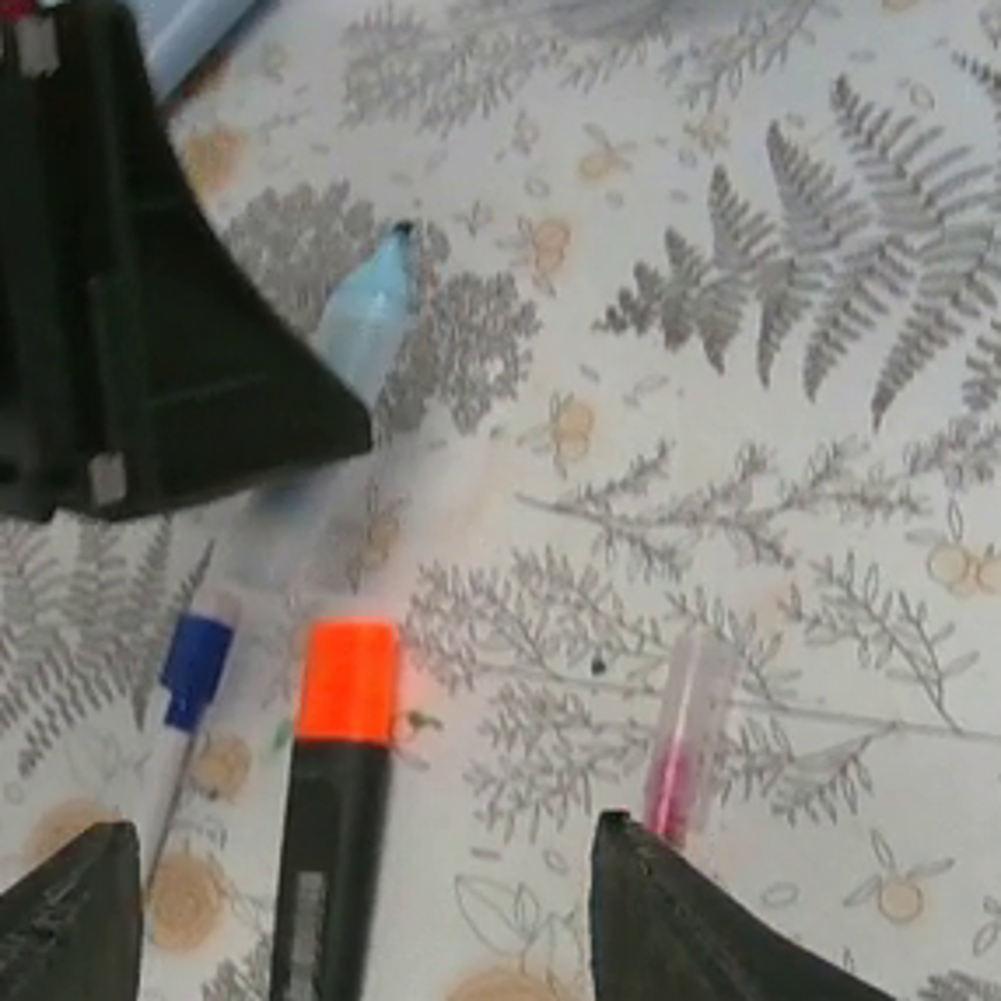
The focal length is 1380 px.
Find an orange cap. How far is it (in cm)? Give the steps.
Position in the image: (351, 680)
Opposite edges: (348, 621), (348, 740)
Span in pixels = 740 − 621 = 119 px
Physical span ≈ 3.2 cm
Distance from the camera = focal length × physical span / span in pixels = 1380 × 3.2 / 119 = 37.1 cm
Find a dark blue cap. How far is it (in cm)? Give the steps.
Position in the image: (194, 663)
Opposite edges: (175, 725), (208, 618)
Span in pixels = √((208 − 175)² + (725 − 618)²) = 112 px
Physical span ≈ 3.2 cm
Distance from the camera = focal length × physical span / span in pixels = 1380 × 3.2 / 112 = 39.4 cm
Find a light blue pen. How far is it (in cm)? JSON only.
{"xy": [274, 533], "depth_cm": 40.5}
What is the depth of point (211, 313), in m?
0.297
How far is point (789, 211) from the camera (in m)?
0.355
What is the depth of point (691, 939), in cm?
10.7
